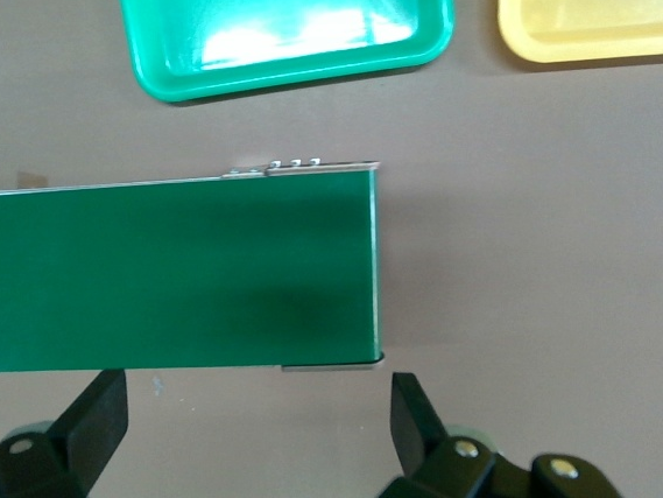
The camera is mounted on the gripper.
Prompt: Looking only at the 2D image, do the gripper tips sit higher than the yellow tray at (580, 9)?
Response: no

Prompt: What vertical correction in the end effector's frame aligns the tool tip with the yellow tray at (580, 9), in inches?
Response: up by 7.9

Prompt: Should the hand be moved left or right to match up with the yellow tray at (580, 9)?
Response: right

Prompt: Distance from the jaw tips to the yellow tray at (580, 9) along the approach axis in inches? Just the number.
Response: 8.2

